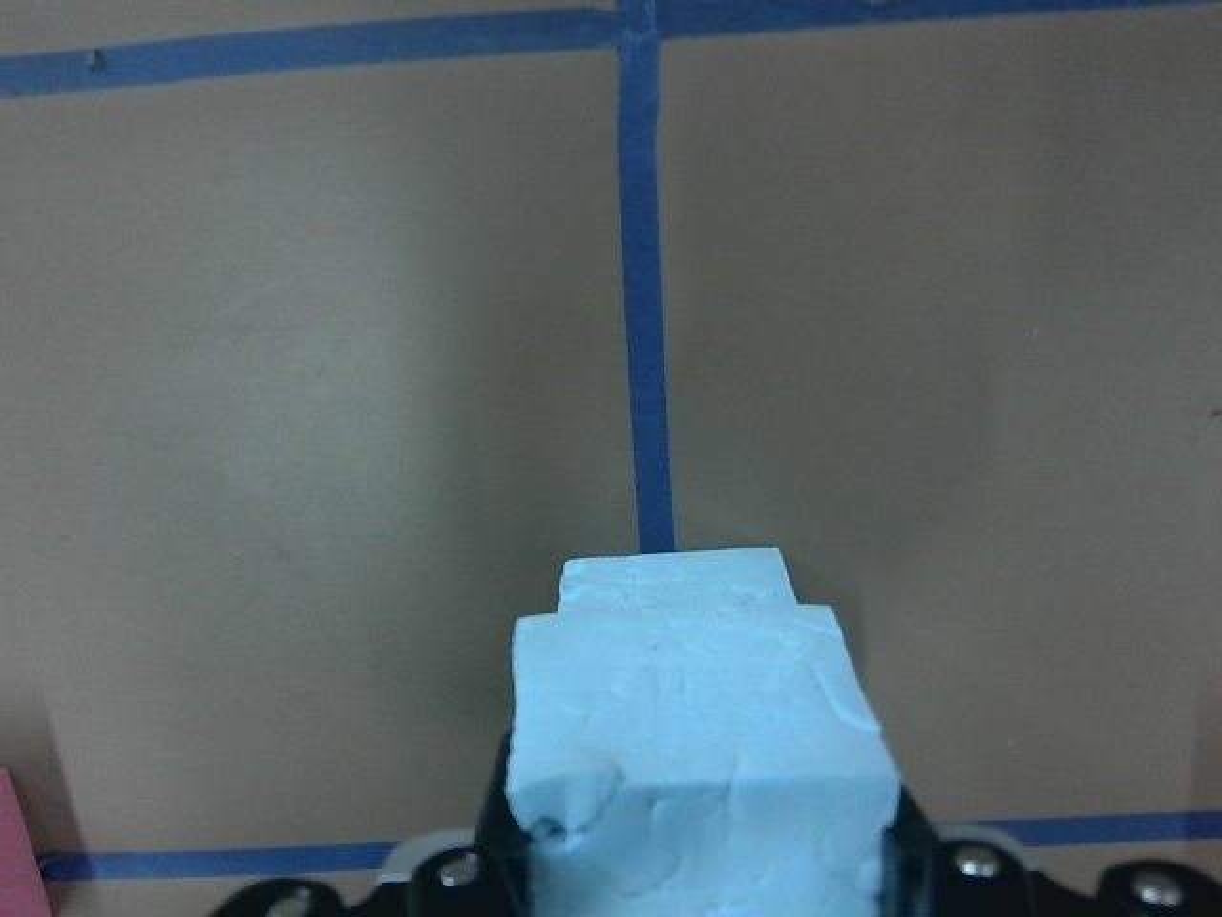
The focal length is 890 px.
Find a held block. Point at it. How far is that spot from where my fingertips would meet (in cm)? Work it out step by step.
Where the fingertips would meet: at (684, 779), depth ~ 16.0 cm
Held block: at (699, 767), depth ~ 13.9 cm
Ahead = object depth - fingertip depth = 13.9 - 16.0 = -2.1 cm
Right of the fingertips ~ 0.1 cm
Down from the fingertips ~ -1.0 cm
Distance = sqrt(ahead**2 + right**2 + down**2) = sqrt((-2.1)**2 + 0.1**2 + (-1.0)**2) = 2.3 cm
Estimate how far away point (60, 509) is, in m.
0.256
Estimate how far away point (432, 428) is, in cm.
24.6
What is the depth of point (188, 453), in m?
0.250
